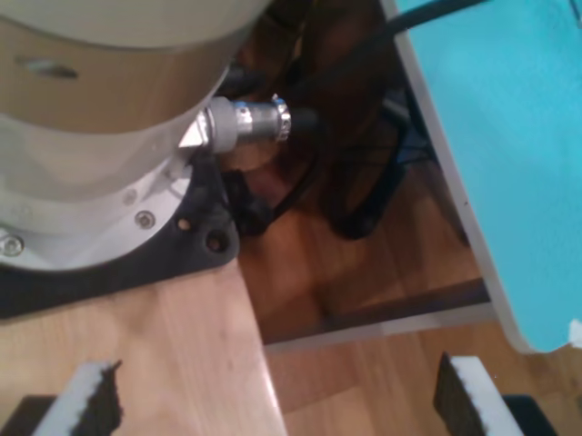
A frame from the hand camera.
The surface at (403, 183) vs the surface at (78, 249), which is nearer the lens? the surface at (78, 249)
For this image, is the camera closer to the surface at (433, 281) or not, when compared with the surface at (336, 372)? Reply YES or NO. NO
From the camera, how far is the surface at (422, 393)? I need it in metres. roughly 1.16 meters
I'd like the distance from the camera to the surface at (515, 371). I need it in metres. roughly 1.29 meters
Along the viewing direction, how far away is the surface at (543, 369)? I need it in metres. roughly 1.33 meters
Compute the norm of the vector from the surface at (336, 372) to the surface at (543, 369). I need it in metres. roughly 0.57 meters
